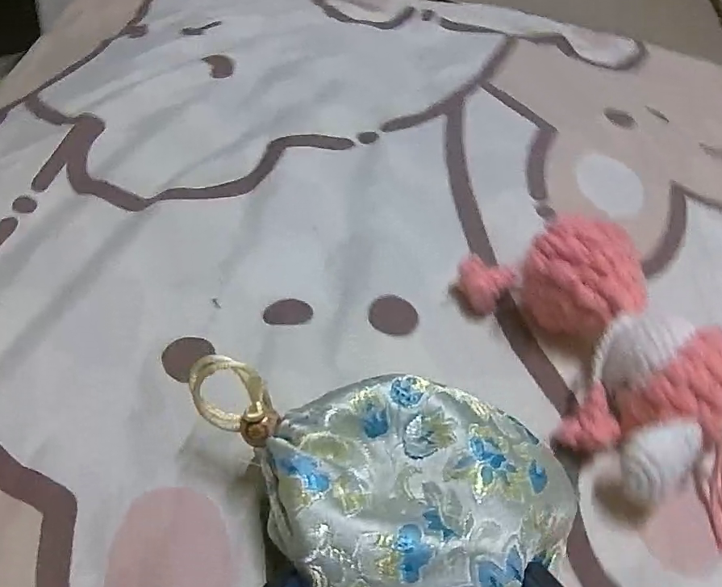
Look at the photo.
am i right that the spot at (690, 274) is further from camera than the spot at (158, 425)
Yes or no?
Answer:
Yes.
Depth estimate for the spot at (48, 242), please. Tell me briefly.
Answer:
Somewhere near 10 inches.
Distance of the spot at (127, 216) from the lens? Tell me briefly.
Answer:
Around 11 inches.
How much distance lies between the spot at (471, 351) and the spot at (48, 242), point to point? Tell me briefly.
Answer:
~8 inches
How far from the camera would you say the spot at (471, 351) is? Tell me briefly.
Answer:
About 9 inches from the camera.
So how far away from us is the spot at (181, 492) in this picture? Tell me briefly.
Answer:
7 inches from the camera.
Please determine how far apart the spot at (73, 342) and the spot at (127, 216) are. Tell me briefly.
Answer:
About 3 inches apart.
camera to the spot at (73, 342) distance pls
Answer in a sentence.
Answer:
It's about 9 inches away.
